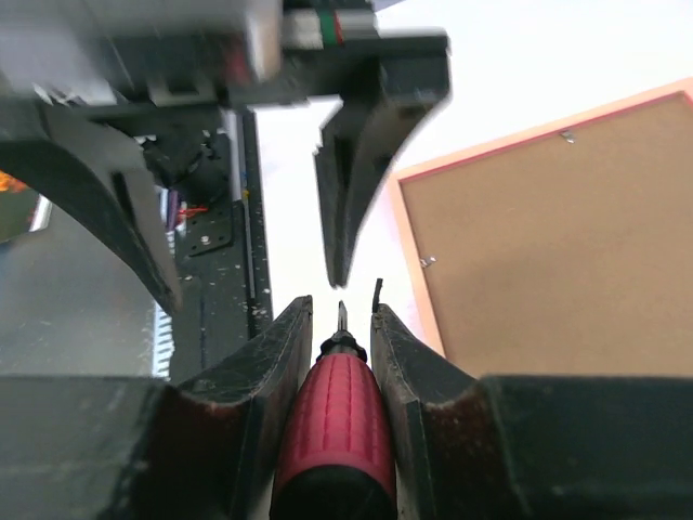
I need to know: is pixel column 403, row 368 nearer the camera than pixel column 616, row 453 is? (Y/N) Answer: N
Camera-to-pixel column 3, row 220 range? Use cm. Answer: 71.4 cm
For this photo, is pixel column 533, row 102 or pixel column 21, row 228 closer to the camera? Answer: pixel column 533, row 102
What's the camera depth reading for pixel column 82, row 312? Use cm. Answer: 57.4 cm
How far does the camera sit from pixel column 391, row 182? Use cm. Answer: 49.8 cm
